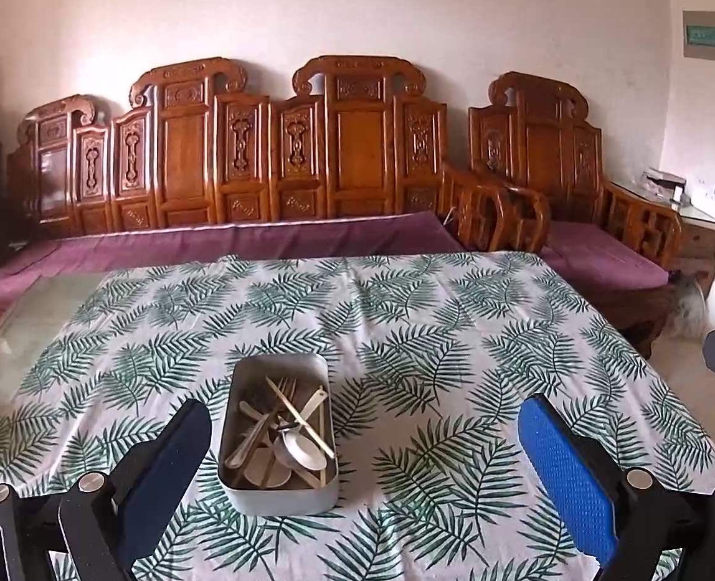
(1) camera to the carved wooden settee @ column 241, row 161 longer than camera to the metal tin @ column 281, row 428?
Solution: Yes.
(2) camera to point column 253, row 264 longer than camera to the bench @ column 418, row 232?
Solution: No.
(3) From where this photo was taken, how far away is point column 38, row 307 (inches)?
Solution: Close to 26.3 in.
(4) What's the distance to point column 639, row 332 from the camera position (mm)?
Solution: 1173 mm or so.
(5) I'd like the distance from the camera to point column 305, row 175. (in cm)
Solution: I'd estimate 142.2 cm.
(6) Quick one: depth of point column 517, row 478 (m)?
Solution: I'd say 0.378 m.
